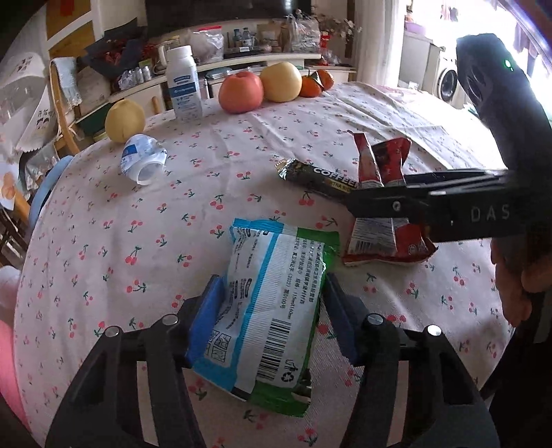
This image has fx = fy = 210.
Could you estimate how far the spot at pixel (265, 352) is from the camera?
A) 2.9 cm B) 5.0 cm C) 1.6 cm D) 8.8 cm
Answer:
D
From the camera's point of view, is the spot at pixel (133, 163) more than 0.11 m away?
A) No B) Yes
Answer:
B
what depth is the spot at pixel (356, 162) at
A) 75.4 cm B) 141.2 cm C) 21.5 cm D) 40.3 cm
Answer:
C
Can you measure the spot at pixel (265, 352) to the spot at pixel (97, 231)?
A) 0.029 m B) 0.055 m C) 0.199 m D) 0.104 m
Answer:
C
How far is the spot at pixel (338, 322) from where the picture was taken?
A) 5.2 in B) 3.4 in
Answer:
B
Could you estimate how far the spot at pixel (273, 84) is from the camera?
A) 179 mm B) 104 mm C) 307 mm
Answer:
C
